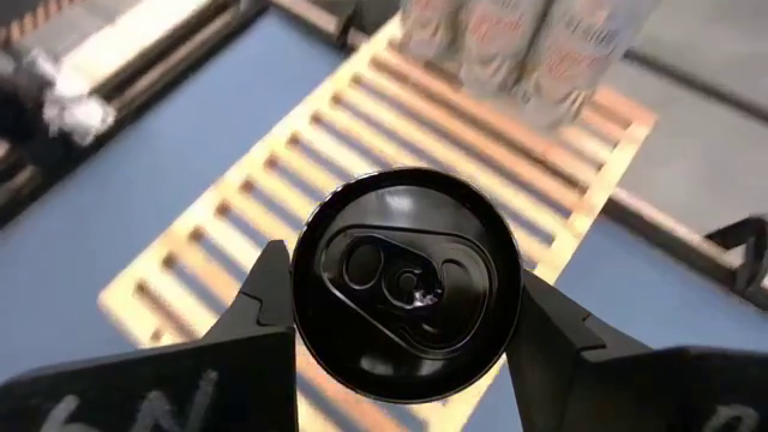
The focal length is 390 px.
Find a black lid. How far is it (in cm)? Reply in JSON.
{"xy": [406, 268], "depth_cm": 9.8}
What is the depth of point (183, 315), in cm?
26.9
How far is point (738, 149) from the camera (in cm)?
147.4
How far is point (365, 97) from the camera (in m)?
0.346
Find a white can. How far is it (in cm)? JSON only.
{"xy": [591, 29], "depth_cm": 23.3}
